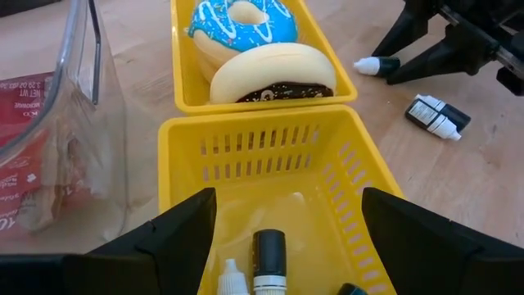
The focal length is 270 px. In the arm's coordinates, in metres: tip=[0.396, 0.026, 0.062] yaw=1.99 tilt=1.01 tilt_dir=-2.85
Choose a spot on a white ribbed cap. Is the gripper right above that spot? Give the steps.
White ribbed cap: pixel (232, 279)
Where the gripper would land: (266, 237)
Offset right in the picture ≈ -0.017 m
Offset up in the picture ≈ -0.023 m
Picture right, in the arm's axes = (cos(yaw), sin(yaw)) = (cos(1.99), sin(1.99)) = (-0.407, 0.913)
Picture up, in the arm's axes = (-sin(yaw), cos(yaw)) = (-0.913, -0.407)
Move = offset right × picture right + offset up × picture up = -0.017 × (-0.407, 0.913) + (-0.023) × (-0.913, -0.407) = (0.028, -0.006) m
Target = tip + move = (0.396, 0.026) + (0.028, -0.006) = (0.424, 0.020) m
Length of the move = √(0.028² + (-0.006)²) = 0.029 m
Lined up (within 0.02 m)? 0.029 ≥ 0.02, so no
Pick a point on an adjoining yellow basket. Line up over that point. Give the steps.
Adjoining yellow basket: pixel (290, 161)
Where the gripper would land: (266, 237)
Offset right in the picture ≈ 0.017 m
Offset up in the picture ≈ 0.054 m
Picture right, in the arm's axes = (cos(yaw), sin(yaw)) = (cos(1.99), sin(1.99)) = (-0.407, 0.913)
Picture up, in the arm's axes = (-sin(yaw), cos(yaw)) = (-0.913, -0.407)
Move = offset right × picture right + offset up × picture up = 0.017 × (-0.407, 0.913) + 0.054 × (-0.913, -0.407) = (-0.056, -0.006) m
Target = tip + move = (0.396, 0.026) + (-0.056, -0.006) = (0.340, 0.020) m
Length of the move = √((-0.056)² + (-0.006)²) = 0.056 m
Lined up to begin with (within 0.02 m)? 0.056 ≥ 0.02, so no
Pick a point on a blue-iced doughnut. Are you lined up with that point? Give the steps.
Blue-iced doughnut: pixel (241, 36)
Where the gripper would land: (266, 237)
Offset right in the picture ≈ -0.025 m
Offset up in the picture ≈ 0.120 m
Picture right, in the arm's axes = (cos(yaw), sin(yaw)) = (cos(1.99), sin(1.99)) = (-0.407, 0.913)
Picture up, in the arm's axes = (-sin(yaw), cos(yaw)) = (-0.913, -0.407)
Move = offset right × picture right + offset up × picture up = -0.025 × (-0.407, 0.913) + 0.120 × (-0.913, -0.407) = (-0.099, -0.072) m
Target = tip + move = (0.396, 0.026) + (-0.099, -0.072) = (0.297, -0.046) m
Length of the move = √((-0.099)² + (-0.072)²) = 0.122 m
Lined up (within 0.02 m)? 0.122 ≥ 0.02, so no
